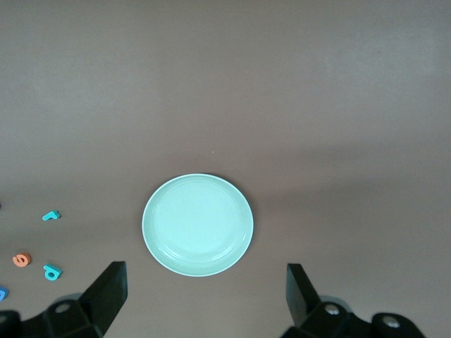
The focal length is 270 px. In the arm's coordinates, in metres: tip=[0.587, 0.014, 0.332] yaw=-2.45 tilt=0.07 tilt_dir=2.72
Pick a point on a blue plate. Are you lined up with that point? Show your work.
Blue plate: at (198, 222)
Going straight down, the gripper lands at: (213, 170)
Error right in the picture ≈ -0.030 m
Error up in the picture ≈ -0.097 m
Picture right, in the arm's axes = (cos(yaw), sin(yaw)) = (cos(-2.45), sin(-2.45)) = (-0.770, -0.638)
Picture up, in the arm's axes = (-sin(yaw), cos(yaw)) = (0.638, -0.770)
Move = error right × picture right + error up × picture up = -0.030 × (-0.770, -0.638) + (-0.097) × (0.638, -0.770) = (-0.039, 0.094) m
New position = tip + move = (0.587, 0.014) + (-0.039, 0.094) = (0.548, 0.108) m
Distance to move = √((-0.039)² + 0.094²) = 0.102 m
Lined up (within 0.02 m)? 0.102 ≥ 0.02, so no
